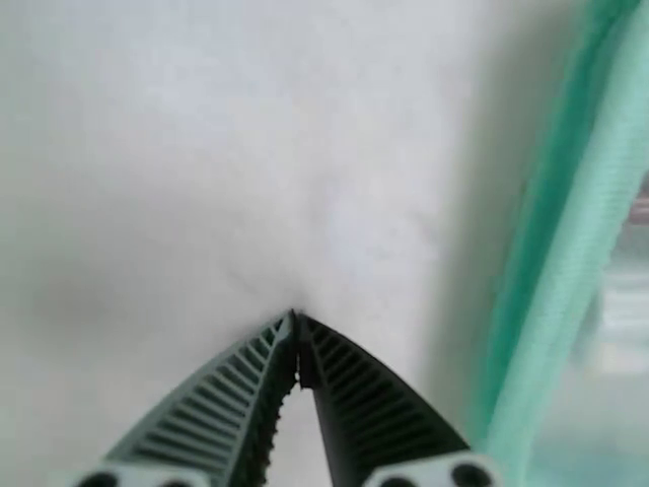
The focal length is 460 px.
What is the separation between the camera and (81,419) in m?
0.168

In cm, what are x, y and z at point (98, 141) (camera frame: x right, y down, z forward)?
(-6.4, -3.0, 12.9)

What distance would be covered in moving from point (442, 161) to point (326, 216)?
0.038m

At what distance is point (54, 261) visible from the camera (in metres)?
0.145

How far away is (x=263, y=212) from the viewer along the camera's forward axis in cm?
13.9

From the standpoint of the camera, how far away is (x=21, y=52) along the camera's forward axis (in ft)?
0.400

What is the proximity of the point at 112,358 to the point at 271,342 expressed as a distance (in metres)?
0.068

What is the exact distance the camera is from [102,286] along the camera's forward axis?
0.145m

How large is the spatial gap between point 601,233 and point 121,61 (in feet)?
0.458

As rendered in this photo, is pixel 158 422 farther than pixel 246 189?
No

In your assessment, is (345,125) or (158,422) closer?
(158,422)

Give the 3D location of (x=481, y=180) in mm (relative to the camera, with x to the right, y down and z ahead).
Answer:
(46, -20, 137)

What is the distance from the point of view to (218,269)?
14.6 cm

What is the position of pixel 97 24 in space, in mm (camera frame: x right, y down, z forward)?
(-59, -58, 120)

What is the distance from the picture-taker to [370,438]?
0.298 feet

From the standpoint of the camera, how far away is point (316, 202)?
0.455ft

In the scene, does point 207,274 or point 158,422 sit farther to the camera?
point 207,274

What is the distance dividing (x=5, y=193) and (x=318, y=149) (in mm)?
94

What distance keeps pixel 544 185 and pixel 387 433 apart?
87 millimetres

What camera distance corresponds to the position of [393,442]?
9.0 centimetres

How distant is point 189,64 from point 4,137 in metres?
0.057
